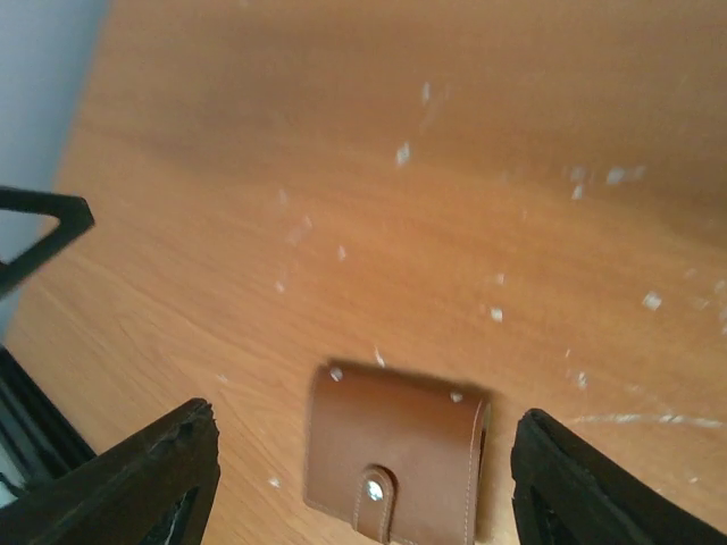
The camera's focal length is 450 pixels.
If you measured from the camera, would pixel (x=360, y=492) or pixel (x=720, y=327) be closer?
It looks like pixel (x=720, y=327) is nearer.

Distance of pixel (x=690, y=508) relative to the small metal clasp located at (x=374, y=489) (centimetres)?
Roughly 13.8 centimeters in a straight line.

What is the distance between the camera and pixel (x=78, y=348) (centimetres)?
Close to 43.2 centimeters.

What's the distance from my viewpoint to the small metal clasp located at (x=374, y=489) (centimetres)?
It's about 23.0 centimeters away.

